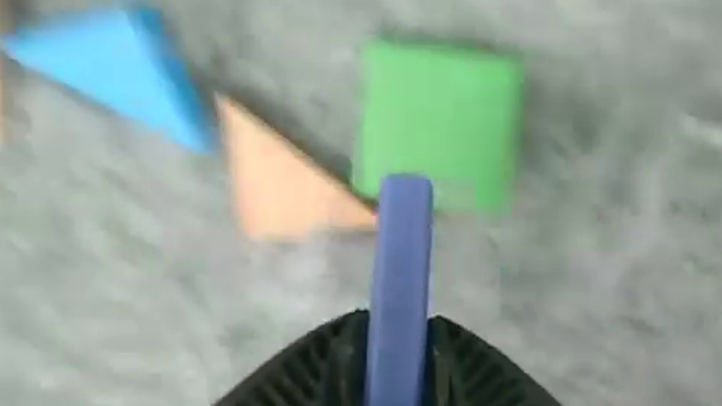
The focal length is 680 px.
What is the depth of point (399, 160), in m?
0.158
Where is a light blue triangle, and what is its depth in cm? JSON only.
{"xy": [114, 55], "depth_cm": 14.7}
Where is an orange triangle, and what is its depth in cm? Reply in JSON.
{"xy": [287, 198], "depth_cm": 16.5}
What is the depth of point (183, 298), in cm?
18.2
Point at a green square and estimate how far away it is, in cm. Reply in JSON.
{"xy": [443, 106], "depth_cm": 15.4}
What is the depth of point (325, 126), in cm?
16.4
